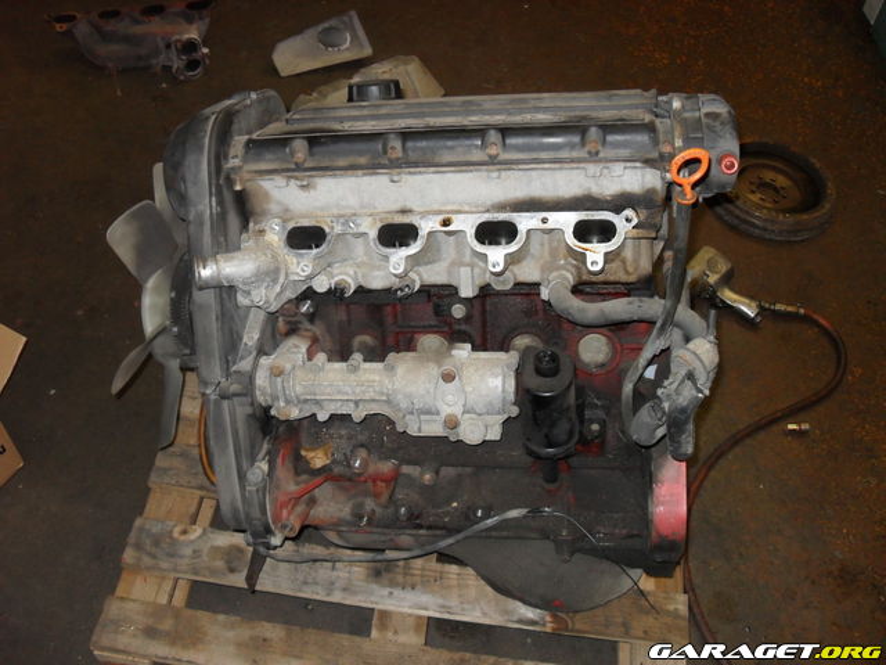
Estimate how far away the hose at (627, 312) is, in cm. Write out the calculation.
Opposite edges: (546, 295), (708, 331)
True size ≈ 18.2 cm
Apparent size = sqrt((708 - 546)^2 + (331 - 295)^2) = 166 px
Focal length ≈ 900 px
Distance from the camera = focal length * true size / apparent size = 900 * 18.2 / 166 = 98.7 cm
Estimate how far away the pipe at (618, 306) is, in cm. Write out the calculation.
Opposite edges: (547, 298), (706, 327)
True size ≈ 17.8 cm
Apparent size = sqrt((706 - 547)^2 + (327 - 298)^2) = 162 px
Distance from the camera = focal length * true size / apparent size = 900 * 17.8 / 162 = 98.9 cm
